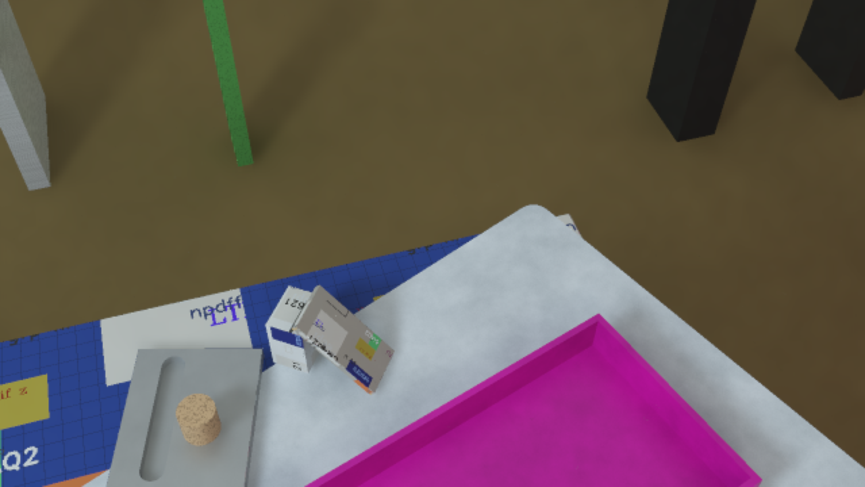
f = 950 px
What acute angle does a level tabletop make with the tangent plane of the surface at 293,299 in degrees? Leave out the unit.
0
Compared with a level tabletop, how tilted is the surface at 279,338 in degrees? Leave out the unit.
90
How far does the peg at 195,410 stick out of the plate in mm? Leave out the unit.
30
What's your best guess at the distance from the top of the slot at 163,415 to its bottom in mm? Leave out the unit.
9
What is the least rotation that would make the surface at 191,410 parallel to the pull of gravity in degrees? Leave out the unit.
90
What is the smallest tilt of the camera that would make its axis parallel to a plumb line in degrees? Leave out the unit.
41
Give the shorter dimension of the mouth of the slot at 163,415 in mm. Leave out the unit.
21
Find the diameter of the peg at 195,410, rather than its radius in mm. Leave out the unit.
32
